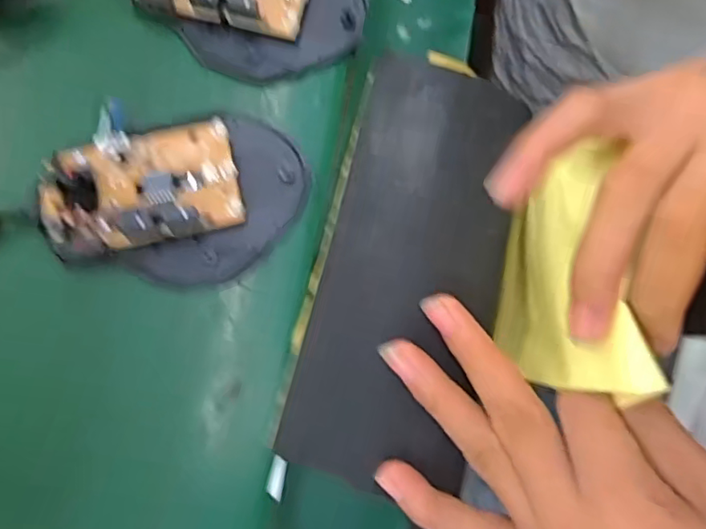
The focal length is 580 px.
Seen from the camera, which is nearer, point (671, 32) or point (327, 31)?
point (327, 31)

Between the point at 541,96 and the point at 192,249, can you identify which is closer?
the point at 192,249

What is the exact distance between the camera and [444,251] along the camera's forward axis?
0.809ft

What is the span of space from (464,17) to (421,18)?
2.1cm

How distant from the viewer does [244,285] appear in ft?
0.801

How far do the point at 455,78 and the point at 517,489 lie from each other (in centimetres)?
17.4

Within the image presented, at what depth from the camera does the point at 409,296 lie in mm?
242

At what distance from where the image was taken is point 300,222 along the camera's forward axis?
24.8 centimetres

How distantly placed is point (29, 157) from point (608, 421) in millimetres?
280

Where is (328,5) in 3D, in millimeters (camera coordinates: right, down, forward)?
(-11, -122, 273)

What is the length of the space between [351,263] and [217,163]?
2.78 inches

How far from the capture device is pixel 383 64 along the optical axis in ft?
0.860

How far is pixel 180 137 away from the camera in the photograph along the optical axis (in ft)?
0.816

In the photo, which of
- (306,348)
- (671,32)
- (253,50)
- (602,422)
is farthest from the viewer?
(671,32)

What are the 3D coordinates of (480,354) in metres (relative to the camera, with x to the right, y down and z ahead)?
(0.049, 0.035, 0.225)

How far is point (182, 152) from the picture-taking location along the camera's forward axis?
247 millimetres

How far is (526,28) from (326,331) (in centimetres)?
44.1

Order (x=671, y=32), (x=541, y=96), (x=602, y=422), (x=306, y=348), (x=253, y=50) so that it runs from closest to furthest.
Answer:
(x=602, y=422) → (x=306, y=348) → (x=253, y=50) → (x=671, y=32) → (x=541, y=96)

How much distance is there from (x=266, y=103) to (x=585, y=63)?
378 millimetres

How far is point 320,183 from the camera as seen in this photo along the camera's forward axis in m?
0.252

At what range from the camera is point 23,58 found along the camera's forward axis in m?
0.280

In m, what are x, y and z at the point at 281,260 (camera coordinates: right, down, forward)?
(-0.030, -0.002, 0.245)

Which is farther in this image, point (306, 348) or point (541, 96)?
point (541, 96)
